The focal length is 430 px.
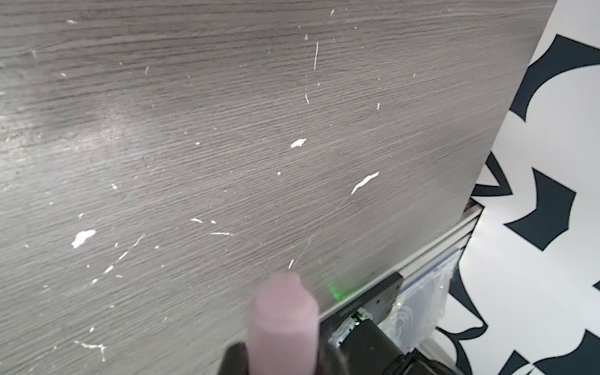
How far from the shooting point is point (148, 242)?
23.3 centimetres

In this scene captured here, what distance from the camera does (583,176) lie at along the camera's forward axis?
563mm

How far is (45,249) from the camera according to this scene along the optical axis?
190 mm

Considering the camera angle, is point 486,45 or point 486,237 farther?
point 486,237

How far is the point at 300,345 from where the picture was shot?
8.3 centimetres

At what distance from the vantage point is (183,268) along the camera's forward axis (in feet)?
0.872

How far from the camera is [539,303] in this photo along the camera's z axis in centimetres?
65.3

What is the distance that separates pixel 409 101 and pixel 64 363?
11.48 inches

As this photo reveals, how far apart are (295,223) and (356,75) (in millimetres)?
113

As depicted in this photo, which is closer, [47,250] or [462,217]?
[47,250]

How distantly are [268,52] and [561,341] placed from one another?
0.624 metres

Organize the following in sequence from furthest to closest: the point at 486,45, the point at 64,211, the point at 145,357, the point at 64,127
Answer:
the point at 486,45
the point at 145,357
the point at 64,211
the point at 64,127

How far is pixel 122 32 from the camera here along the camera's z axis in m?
0.161

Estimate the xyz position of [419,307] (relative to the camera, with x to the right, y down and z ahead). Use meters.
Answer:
(0.169, 0.156, 0.656)

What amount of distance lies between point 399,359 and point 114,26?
0.403 m

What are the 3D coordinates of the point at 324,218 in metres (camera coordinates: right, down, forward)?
(0.019, 0.021, 0.356)

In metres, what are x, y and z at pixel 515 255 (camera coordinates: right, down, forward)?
(0.308, 0.087, 0.656)

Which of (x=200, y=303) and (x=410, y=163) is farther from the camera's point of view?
(x=410, y=163)

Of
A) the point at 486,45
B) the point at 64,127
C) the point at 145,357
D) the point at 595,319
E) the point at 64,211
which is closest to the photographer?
the point at 64,127

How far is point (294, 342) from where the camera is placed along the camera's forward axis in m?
0.083

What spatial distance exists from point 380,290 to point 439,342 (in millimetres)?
346

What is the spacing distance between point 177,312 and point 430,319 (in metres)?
0.533

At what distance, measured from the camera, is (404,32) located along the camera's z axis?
0.299 m
